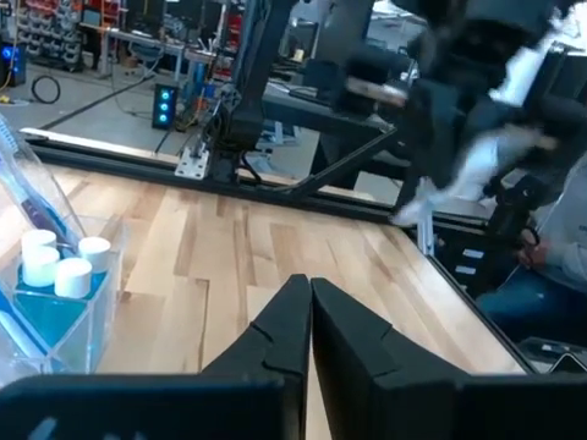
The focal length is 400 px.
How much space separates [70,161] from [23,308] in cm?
49.5

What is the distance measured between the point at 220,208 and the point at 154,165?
16.9cm

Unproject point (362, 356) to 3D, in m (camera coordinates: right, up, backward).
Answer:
(0.011, -0.022, -0.065)

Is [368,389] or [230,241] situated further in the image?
[230,241]

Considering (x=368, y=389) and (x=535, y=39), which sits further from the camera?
(x=535, y=39)

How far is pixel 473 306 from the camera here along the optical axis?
0.592 meters

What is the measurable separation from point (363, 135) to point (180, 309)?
85.6 centimetres

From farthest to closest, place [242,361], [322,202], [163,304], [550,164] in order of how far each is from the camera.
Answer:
[322,202], [163,304], [550,164], [242,361]

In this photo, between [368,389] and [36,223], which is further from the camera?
[36,223]

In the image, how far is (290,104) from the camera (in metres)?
1.092

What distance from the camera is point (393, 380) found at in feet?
0.186

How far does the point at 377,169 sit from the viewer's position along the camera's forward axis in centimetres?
111.1

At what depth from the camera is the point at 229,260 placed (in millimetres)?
526

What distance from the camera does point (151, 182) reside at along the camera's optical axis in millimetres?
702

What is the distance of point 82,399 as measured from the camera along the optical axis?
0.034 m

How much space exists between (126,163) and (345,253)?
0.428 metres

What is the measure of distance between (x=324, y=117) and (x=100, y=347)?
913mm

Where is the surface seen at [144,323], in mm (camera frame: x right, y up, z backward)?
(-145, -101, -377)

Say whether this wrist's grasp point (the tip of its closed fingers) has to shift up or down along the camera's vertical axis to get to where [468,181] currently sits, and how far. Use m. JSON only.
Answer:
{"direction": "up", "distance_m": 0.049}

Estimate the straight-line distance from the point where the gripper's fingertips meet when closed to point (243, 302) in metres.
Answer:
0.355

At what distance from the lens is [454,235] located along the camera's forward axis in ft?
2.782

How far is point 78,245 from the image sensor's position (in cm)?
29.6

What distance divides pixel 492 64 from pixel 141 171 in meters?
0.582

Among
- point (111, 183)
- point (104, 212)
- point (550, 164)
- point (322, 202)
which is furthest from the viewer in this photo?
point (322, 202)

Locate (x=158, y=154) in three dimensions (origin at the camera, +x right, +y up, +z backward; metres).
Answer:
(-0.277, 0.134, -0.797)

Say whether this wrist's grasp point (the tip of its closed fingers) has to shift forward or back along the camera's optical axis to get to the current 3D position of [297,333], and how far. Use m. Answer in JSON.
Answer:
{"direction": "back", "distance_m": 0.038}

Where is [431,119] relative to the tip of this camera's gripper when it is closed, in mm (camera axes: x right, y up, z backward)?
(95, 93, -182)
